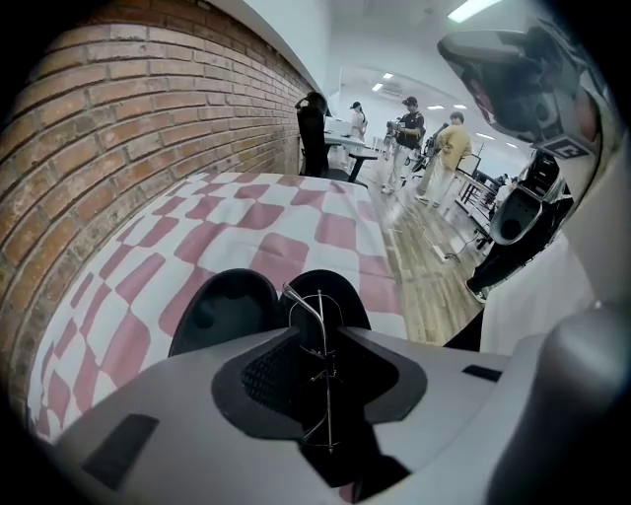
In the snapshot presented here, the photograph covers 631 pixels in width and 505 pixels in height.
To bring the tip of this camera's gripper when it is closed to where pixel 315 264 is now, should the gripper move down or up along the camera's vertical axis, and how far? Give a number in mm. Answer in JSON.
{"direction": "up", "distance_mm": 40}

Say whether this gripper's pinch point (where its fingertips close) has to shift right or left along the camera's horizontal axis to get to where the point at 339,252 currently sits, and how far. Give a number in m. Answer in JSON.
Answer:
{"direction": "right", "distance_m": 0.024}

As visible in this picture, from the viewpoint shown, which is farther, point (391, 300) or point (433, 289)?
point (433, 289)

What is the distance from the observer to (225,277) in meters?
0.12

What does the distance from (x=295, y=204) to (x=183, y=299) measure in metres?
0.23

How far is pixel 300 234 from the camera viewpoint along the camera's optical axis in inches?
8.63

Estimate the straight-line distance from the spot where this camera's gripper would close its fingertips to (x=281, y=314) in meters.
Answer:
0.04

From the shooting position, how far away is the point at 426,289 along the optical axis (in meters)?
1.01

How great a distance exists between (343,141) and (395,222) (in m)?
1.11

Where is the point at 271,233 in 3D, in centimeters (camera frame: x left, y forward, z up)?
(6.6, 21.4, 3.1)

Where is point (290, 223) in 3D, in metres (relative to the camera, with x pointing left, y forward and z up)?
(0.042, 0.234, 0.050)

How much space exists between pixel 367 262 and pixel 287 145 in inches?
60.24

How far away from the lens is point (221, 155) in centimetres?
51.3

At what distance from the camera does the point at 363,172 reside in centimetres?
301.0

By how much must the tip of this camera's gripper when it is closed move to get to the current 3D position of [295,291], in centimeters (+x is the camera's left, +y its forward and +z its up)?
(2.7, 2.3, 1.9)

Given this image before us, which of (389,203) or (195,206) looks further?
(389,203)

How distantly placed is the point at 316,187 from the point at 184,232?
0.29 m

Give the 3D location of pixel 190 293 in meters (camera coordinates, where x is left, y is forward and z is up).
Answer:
(0.140, 0.134, -0.044)

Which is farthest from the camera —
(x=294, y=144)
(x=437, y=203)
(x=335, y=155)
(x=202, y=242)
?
(x=335, y=155)

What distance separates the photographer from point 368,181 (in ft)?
8.37

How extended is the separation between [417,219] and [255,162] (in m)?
2.01

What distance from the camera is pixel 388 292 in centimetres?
16.6

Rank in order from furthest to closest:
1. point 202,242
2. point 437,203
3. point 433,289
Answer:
1. point 437,203
2. point 433,289
3. point 202,242

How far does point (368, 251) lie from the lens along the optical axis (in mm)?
210

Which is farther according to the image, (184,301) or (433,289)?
(433,289)

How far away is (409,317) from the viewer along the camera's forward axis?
0.85 meters

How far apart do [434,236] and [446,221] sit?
74.9 centimetres
